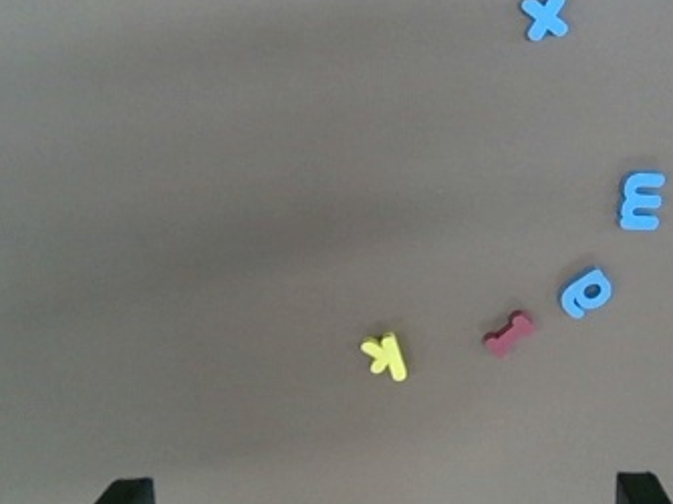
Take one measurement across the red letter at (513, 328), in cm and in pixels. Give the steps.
True size ≈ 3.6 cm
Opposite edges: (488, 350), (530, 315)
Apparent size = √((530 − 488)² + (350 − 315)²) = 55 px
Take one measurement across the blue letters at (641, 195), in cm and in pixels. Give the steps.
True size ≈ 3.8 cm
Opposite edges: (638, 229), (644, 169)
Apparent size = √((644 − 638)² + (229 − 169)²) = 60 px
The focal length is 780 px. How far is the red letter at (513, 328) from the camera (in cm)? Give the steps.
Depth = focal length × true size ÷ apparent size = 780 × 3.6 ÷ 55 = 51.1 cm
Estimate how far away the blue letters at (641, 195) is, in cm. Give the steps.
Depth = focal length × true size ÷ apparent size = 780 × 3.8 ÷ 60 = 49.4 cm
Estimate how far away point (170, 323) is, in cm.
50.2
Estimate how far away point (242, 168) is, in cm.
46.8
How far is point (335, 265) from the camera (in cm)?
49.2
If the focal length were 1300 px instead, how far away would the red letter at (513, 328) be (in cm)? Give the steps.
Depth = focal length × true size ÷ apparent size = 1300 × 3.6 ÷ 55 = 85.1 cm
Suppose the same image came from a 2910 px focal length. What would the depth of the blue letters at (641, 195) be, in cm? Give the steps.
Depth = focal length × true size ÷ apparent size = 2910 × 3.8 ÷ 60 = 184.3 cm
